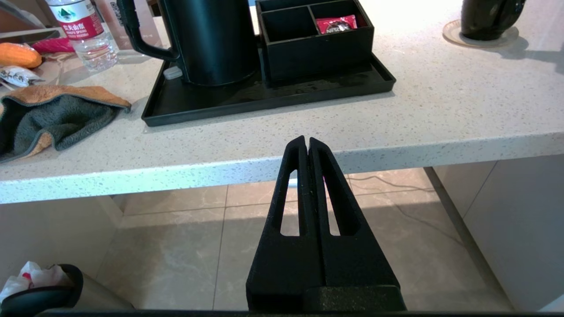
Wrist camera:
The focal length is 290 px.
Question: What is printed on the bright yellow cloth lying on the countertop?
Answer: The cloth on the countertop is not bright yellow but dark grey and brown, and no print is visible on it.

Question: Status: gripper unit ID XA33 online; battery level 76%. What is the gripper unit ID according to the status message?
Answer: XA33

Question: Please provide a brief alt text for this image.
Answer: A black two-fingered gripper points towards a pale speckled countertop holding a black tray and several other items.

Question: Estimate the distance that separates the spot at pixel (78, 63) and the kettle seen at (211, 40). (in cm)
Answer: 35.7cm

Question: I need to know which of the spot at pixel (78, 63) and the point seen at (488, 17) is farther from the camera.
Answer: The spot at pixel (78, 63)

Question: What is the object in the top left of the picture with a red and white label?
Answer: A clear plastic bottle

